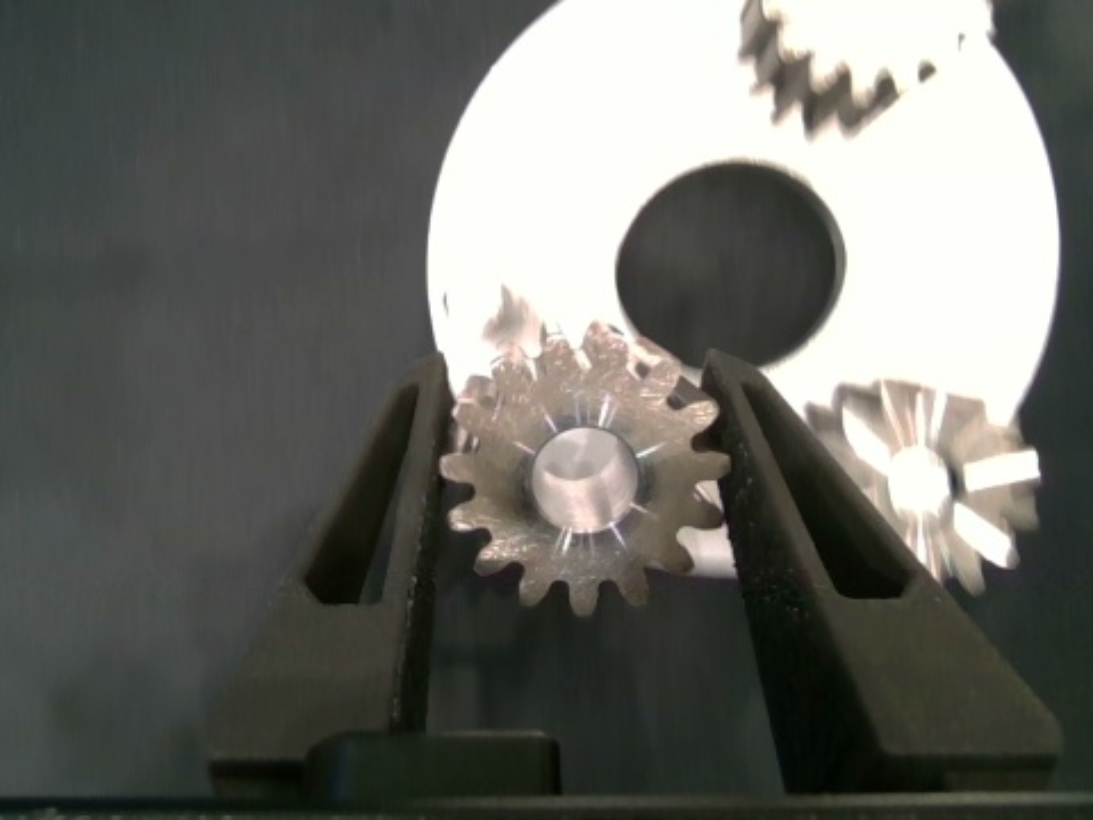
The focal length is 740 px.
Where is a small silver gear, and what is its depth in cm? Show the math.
Pixel: (941, 465)
Endpoints: (877, 385), (1016, 553)
Span in pixels = sqrt((1016 - 877)^2 + (553 - 385)^2) = 218 px
Real span: about 4.1 cm
Distance from the camera = focal length * real span / span in pixels = 740 * 4.1 / 218 = 13.9 cm
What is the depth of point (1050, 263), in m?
0.158
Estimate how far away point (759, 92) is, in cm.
15.9
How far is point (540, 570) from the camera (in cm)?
10.4
